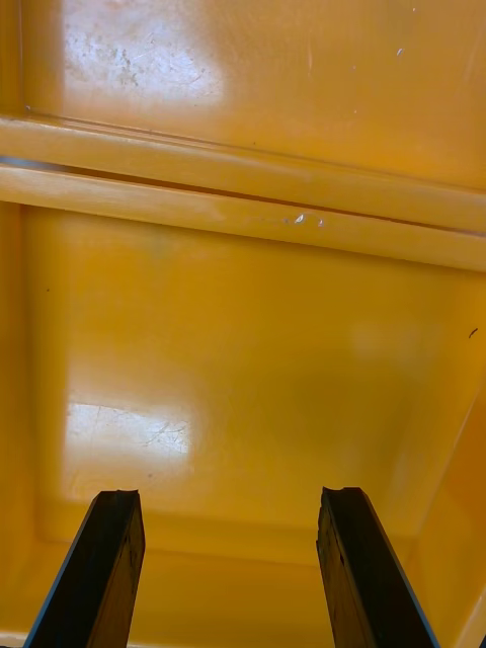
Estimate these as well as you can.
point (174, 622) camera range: 29 centimeters
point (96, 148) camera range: 16 centimeters
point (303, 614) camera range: 30 centimeters
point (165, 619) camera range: 29 centimeters
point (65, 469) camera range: 29 centimeters
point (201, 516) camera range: 31 centimeters
